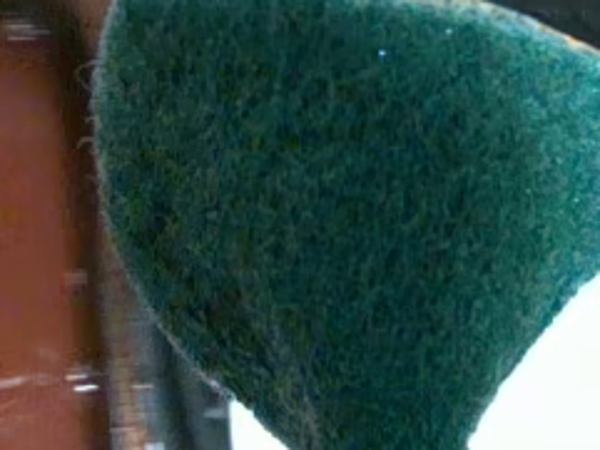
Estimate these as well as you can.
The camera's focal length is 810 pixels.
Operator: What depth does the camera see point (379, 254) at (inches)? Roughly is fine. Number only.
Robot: 3
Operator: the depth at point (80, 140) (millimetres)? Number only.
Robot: 237
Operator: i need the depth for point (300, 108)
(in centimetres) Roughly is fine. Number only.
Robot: 8
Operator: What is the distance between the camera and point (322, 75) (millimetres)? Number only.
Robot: 77
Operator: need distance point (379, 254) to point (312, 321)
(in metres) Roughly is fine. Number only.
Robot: 0.01
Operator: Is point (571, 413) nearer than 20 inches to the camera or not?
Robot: yes
